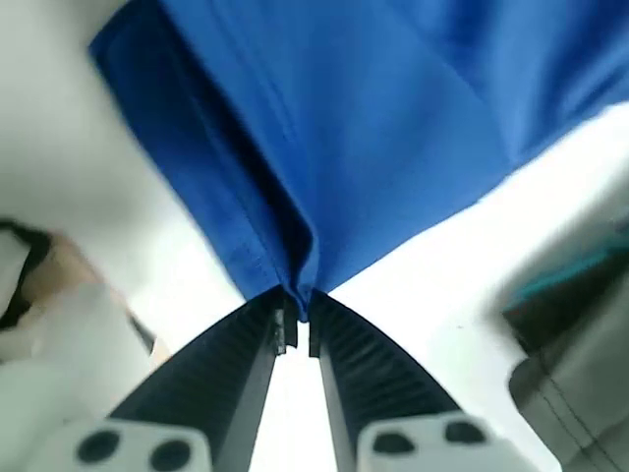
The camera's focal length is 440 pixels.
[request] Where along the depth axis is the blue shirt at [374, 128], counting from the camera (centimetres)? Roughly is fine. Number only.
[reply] 16
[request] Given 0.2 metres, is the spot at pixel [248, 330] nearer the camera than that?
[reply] Yes.
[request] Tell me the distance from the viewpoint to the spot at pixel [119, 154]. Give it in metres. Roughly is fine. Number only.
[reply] 0.15
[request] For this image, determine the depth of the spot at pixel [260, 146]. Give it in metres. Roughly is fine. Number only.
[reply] 0.15
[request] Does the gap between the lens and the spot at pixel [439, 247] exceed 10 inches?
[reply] No.
